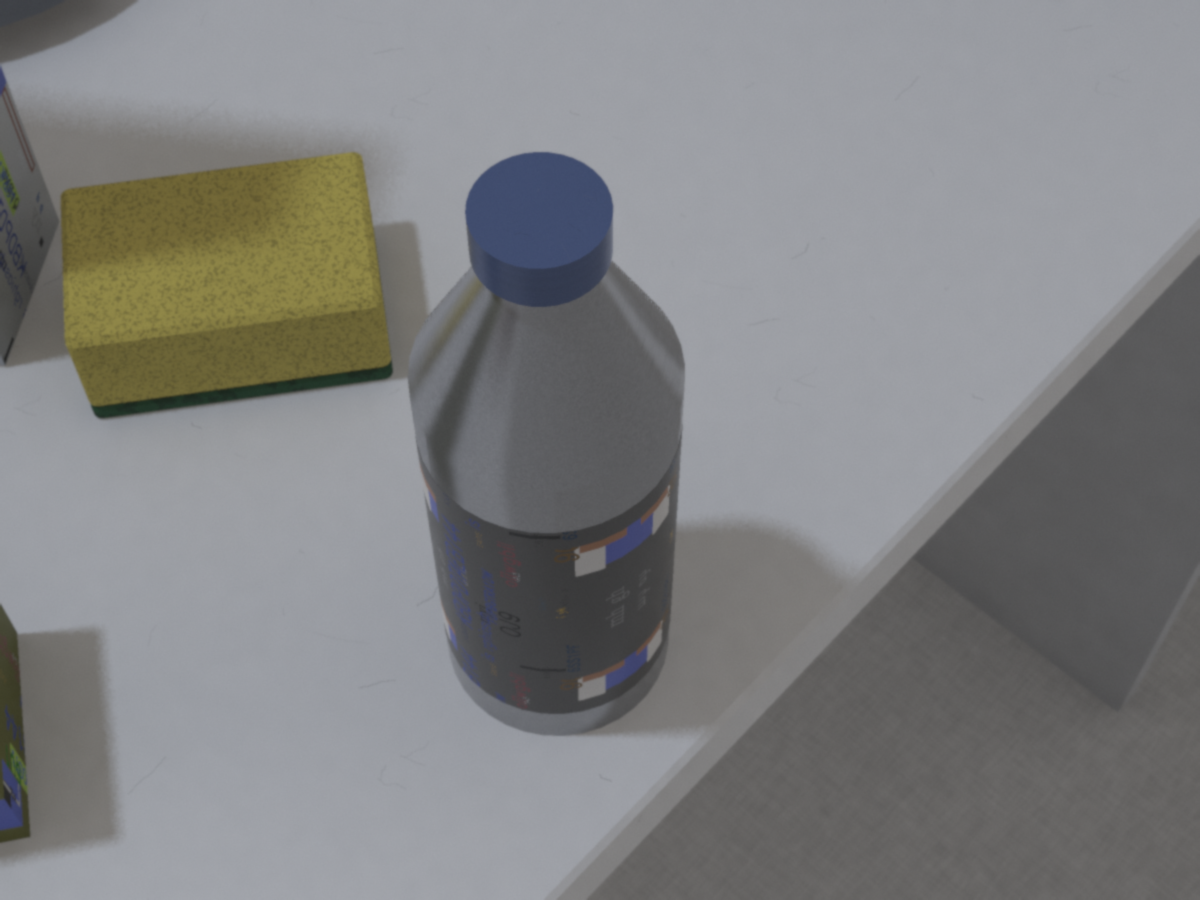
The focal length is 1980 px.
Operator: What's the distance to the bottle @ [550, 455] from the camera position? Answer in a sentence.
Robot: It's about 42.9 centimeters away.
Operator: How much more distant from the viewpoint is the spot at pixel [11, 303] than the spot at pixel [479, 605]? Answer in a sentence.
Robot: The spot at pixel [11, 303] is 11.8 centimeters farther back.
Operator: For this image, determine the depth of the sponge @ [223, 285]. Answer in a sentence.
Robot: The sponge @ [223, 285] sits about 57.9 centimeters away.
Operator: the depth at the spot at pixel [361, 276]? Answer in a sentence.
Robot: It's about 58.1 centimeters away.
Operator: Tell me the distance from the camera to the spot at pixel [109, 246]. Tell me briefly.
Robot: 58.7 centimeters.
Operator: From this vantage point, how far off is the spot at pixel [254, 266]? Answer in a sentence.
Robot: I'd estimate 58.3 centimeters.
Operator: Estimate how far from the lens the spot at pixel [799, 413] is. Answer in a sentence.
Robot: The spot at pixel [799, 413] sits about 60.4 centimeters away.
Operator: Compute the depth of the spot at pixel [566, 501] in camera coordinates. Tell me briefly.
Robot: Estimated at 43.9 centimeters.
